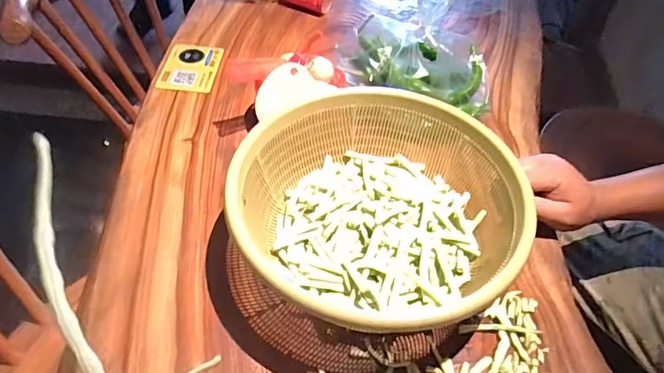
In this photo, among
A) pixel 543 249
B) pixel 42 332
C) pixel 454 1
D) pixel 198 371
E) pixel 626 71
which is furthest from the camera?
pixel 626 71

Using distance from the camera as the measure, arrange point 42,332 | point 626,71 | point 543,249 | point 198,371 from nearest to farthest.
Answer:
point 198,371
point 543,249
point 42,332
point 626,71

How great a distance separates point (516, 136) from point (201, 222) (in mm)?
498

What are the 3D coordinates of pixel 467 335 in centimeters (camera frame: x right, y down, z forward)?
(14.9, 16.4, 54.1)

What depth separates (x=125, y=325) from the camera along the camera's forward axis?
0.539m

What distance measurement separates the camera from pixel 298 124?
0.616 metres

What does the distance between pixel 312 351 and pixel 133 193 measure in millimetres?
322

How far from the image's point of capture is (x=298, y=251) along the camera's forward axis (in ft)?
1.916

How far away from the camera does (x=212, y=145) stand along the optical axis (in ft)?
2.383

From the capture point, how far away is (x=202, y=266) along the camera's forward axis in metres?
0.593

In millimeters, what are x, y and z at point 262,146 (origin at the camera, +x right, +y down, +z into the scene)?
(-82, -47, 577)

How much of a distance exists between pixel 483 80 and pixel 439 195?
0.812 feet

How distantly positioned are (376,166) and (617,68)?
69.08 inches

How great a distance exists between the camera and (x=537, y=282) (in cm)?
59.5

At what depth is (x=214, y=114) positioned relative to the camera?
0.771 meters

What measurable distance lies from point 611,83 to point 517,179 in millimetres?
1799

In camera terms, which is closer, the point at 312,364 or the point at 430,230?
the point at 312,364

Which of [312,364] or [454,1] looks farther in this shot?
[454,1]

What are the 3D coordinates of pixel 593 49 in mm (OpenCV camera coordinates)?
(1131, -595, 2132)

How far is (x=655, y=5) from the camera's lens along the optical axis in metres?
1.797

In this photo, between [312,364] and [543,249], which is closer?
[312,364]

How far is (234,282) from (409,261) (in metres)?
0.203

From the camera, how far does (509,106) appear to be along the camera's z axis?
829mm
